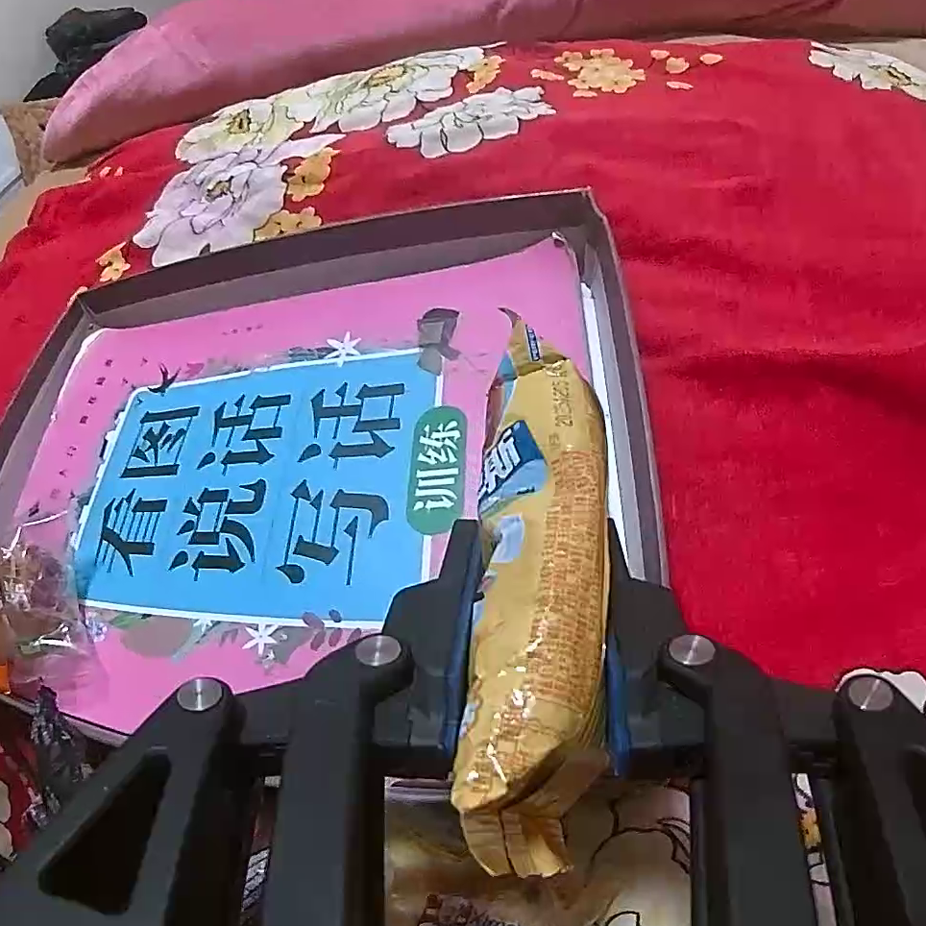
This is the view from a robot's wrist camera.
In reality, the yellow snack packet seen at (530, 738) is 1.9cm wide.
